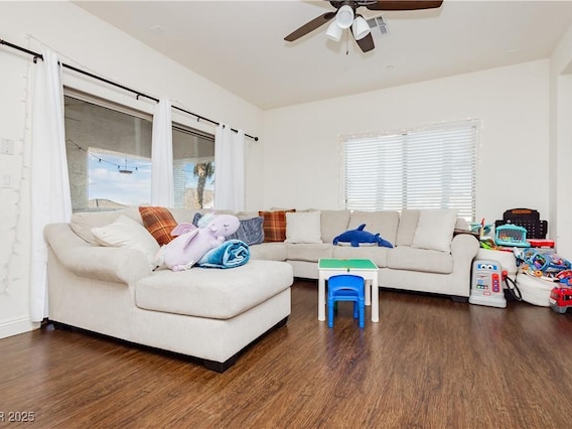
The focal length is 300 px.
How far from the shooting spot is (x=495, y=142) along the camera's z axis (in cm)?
370

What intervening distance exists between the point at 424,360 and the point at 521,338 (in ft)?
2.77

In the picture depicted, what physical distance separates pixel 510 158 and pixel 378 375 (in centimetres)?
348

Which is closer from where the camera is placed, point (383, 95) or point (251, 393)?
point (251, 393)

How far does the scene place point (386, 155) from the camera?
444 cm

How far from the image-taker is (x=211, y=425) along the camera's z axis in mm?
1235

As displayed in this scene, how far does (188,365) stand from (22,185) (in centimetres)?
191

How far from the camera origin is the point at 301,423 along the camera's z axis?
123 cm

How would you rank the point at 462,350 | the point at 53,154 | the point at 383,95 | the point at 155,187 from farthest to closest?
the point at 383,95 → the point at 155,187 → the point at 53,154 → the point at 462,350

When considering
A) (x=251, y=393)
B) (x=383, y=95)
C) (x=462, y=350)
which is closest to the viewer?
(x=251, y=393)

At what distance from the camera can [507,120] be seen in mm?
3626

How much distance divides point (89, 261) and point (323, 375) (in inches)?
63.1

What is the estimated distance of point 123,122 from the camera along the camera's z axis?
3.25m

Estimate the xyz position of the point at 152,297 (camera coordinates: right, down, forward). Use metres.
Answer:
(-0.78, 0.49, 1.80)

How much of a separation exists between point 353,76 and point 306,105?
3.97 feet

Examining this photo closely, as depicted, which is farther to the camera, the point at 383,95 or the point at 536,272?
the point at 383,95

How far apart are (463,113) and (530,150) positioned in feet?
3.00

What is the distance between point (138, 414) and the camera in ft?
4.32

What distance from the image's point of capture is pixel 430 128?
13.4 ft

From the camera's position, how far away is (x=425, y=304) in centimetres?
281

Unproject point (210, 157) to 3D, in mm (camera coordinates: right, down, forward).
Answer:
(-1079, -826, 4379)

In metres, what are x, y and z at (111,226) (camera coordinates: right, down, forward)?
(-1.24, 0.08, 2.18)

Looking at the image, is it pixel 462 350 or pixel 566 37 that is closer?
pixel 462 350
